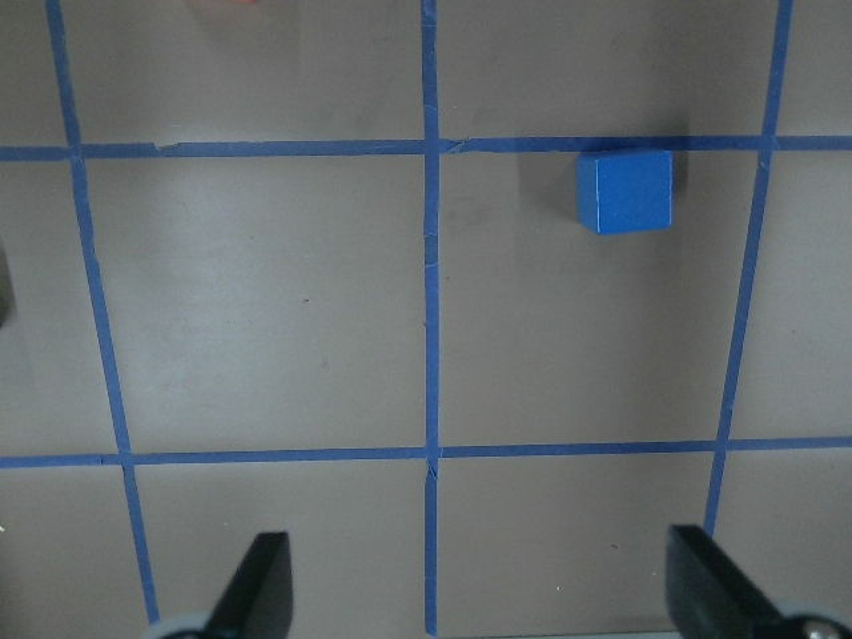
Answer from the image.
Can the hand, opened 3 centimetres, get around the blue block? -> No
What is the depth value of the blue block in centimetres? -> 39.1 centimetres
